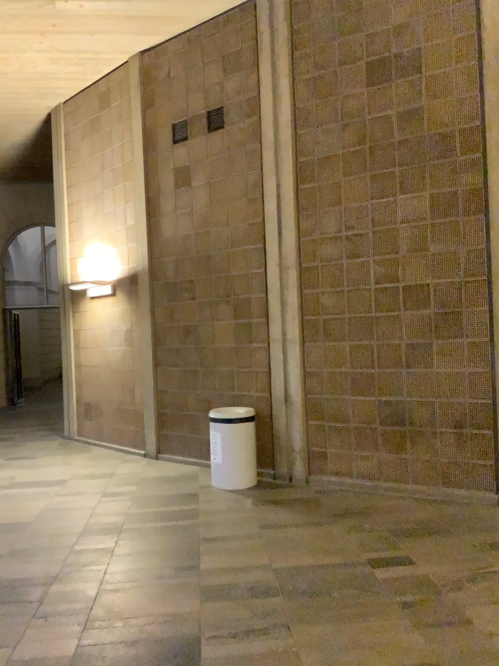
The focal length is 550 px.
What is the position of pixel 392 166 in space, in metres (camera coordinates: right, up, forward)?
(1.27, 1.41, 4.91)

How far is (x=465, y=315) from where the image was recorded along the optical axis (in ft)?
15.1

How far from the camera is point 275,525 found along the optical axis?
416cm

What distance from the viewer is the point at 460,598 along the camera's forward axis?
2.98 metres

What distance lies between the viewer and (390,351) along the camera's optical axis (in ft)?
16.2

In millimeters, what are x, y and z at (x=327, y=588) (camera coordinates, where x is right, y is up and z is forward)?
(450, -1491, 3158)

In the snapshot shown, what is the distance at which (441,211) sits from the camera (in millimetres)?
4680

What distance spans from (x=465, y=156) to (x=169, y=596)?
13.0 feet

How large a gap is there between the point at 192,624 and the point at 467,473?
2788 mm

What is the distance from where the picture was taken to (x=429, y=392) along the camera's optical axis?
15.7ft

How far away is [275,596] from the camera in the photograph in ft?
10.2

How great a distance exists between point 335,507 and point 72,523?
2.10m

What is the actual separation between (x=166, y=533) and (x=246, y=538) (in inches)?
24.1

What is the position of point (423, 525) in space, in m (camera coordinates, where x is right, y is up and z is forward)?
(1.29, -1.46, 4.07)

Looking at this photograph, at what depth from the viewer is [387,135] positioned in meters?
4.95

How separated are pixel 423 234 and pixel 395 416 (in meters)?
1.61

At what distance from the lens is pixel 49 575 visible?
3430 millimetres
